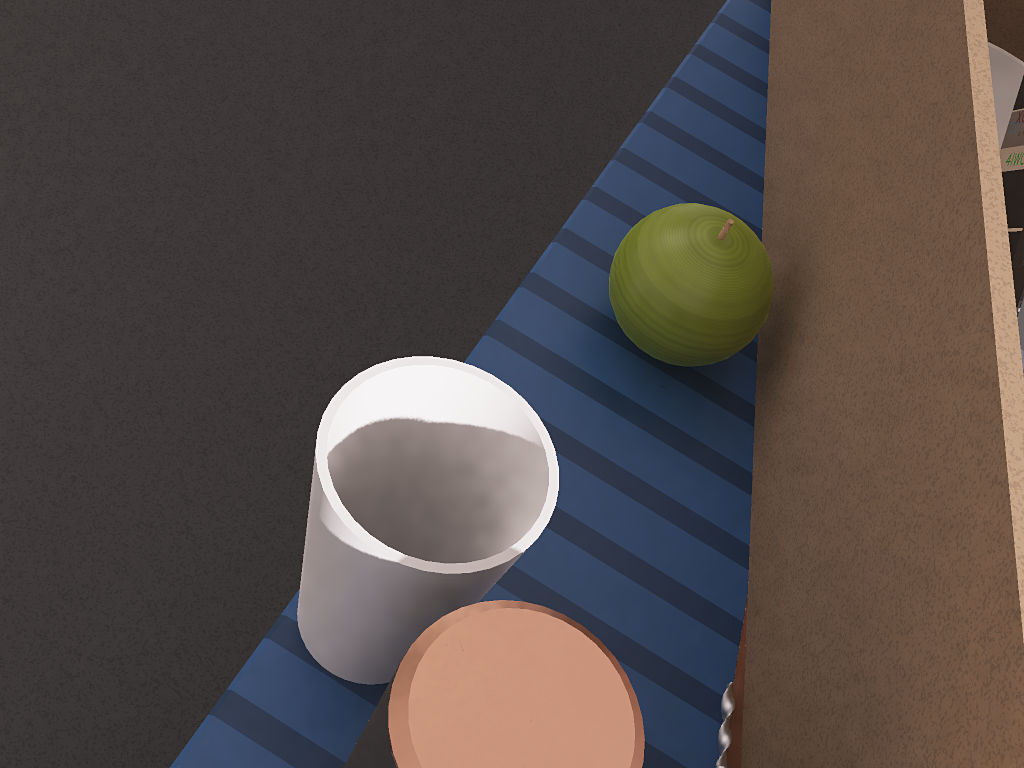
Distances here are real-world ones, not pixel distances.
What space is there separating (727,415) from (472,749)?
268 millimetres

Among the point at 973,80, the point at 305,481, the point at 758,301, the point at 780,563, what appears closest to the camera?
the point at 973,80

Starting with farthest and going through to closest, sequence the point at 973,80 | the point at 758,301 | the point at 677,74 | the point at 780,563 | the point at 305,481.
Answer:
the point at 305,481
the point at 677,74
the point at 758,301
the point at 780,563
the point at 973,80

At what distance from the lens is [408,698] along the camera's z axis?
32.5 centimetres

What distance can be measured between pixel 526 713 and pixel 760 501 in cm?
22.1

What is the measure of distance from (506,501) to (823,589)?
0.114 m

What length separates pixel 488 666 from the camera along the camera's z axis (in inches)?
13.19

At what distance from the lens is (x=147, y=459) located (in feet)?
4.768

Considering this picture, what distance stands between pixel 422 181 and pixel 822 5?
118.7cm

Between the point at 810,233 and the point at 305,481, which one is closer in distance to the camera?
the point at 810,233

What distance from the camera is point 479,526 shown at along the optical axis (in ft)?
1.418

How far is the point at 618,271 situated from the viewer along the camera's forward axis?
53.8 cm

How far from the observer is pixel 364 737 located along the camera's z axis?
1.174ft

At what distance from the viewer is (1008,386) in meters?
0.370

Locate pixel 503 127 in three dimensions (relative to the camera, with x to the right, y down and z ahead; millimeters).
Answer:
(-12, -359, 1882)

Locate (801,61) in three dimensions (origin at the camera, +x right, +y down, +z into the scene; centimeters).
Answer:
(13.7, -15.3, 63.9)

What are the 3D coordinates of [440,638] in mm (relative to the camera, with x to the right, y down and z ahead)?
(-18, 63, 336)

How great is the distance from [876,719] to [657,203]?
295 mm

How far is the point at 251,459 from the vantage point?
1.488 m

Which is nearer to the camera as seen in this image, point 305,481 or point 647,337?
point 647,337

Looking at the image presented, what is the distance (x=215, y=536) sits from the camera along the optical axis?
1.426 metres
